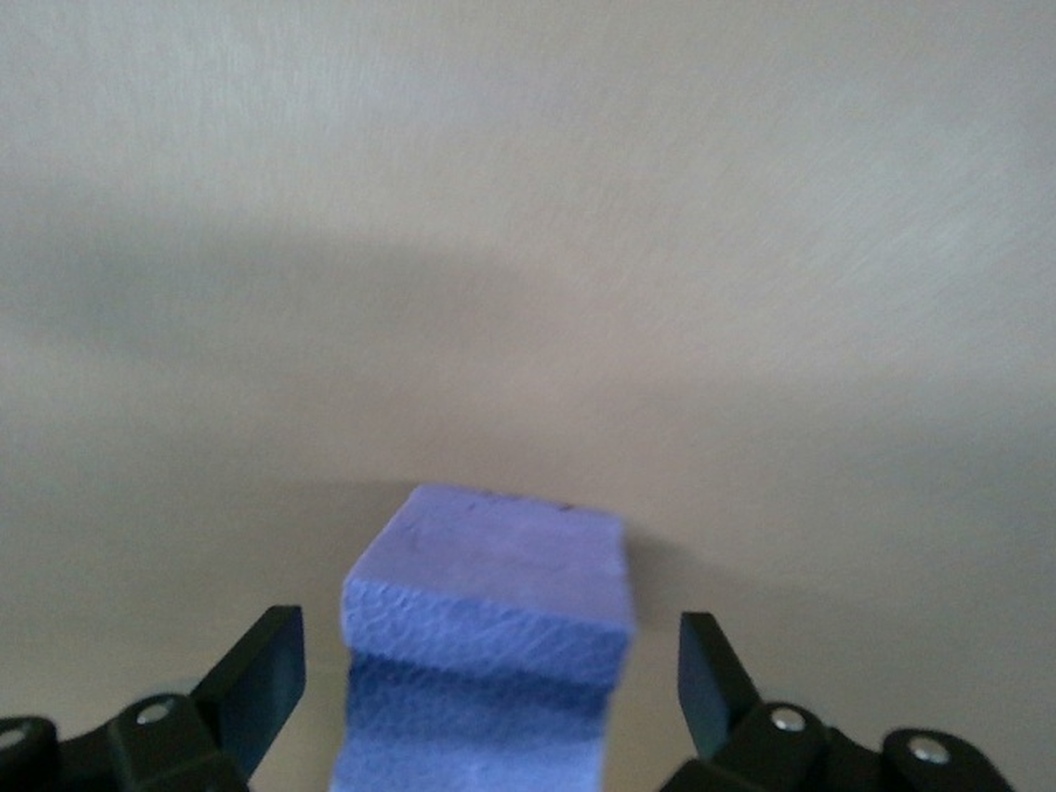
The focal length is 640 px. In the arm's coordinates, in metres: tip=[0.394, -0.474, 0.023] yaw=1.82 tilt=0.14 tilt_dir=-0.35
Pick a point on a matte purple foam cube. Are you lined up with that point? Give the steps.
Matte purple foam cube: pixel (489, 614)
Spot straight below the gripper: (493, 644)
Error right in the image: about 0.004 m
Error up in the image: about 0.026 m
Image right, in the arm's axes = (cos(yaw), sin(yaw)) = (cos(1.82), sin(1.82)) = (-0.247, 0.969)
Image up, in the arm's axes = (-sin(yaw), cos(yaw)) = (-0.969, -0.247)
Move = error right * image right + error up * image up = 0.004 * (-0.247, 0.969) + 0.026 * (-0.969, -0.247) = (-0.026, -0.003) m
Target = tip + move = (0.394, -0.474) + (-0.026, -0.003) = (0.368, -0.477) m
Distance to move = sqrt((-0.026)^2 + (-0.003)^2) = 0.026 m
Lined up (within 0.02 m)? 0.026 >= 0.02, so no
